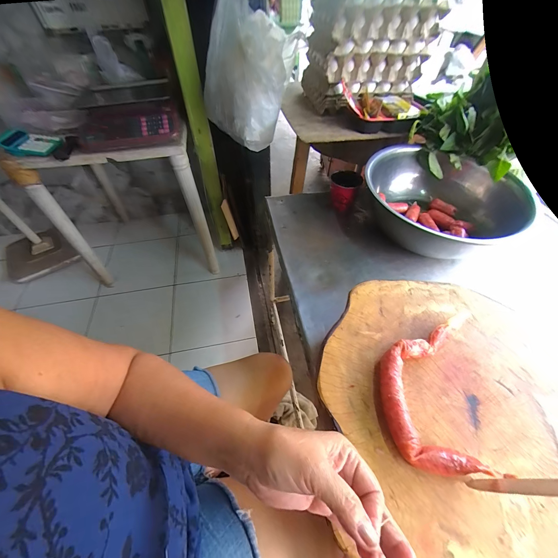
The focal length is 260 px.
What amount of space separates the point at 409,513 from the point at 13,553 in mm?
325

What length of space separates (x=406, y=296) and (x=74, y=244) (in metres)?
1.295

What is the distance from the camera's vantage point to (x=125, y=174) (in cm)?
144.8

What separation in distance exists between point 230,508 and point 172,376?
233 mm

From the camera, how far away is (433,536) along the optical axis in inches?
10.20

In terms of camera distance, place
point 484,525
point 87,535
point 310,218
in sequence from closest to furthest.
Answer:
point 87,535 → point 484,525 → point 310,218

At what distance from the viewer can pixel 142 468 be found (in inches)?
9.60

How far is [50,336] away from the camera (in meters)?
0.227

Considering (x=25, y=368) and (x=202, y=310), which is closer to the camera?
(x=25, y=368)

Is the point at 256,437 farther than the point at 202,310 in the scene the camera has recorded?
No

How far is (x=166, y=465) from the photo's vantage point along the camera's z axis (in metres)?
0.321

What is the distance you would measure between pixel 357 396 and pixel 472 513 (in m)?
0.154

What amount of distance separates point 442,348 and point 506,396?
9.1 centimetres

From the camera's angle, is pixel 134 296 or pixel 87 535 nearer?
pixel 87 535

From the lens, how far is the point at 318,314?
52.1 cm

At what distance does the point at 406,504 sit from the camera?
10.78 inches

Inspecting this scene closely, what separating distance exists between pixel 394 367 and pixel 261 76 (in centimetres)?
87.8

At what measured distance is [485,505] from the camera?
277mm

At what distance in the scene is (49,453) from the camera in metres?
0.168

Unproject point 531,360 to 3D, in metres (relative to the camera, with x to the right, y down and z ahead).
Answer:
(0.374, 0.120, 0.379)

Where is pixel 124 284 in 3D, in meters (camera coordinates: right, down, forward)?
(-0.963, 0.031, 1.592)

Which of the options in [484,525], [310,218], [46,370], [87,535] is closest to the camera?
[87,535]

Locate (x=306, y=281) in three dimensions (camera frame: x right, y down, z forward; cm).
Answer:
(6.2, 0.5, 58.5)
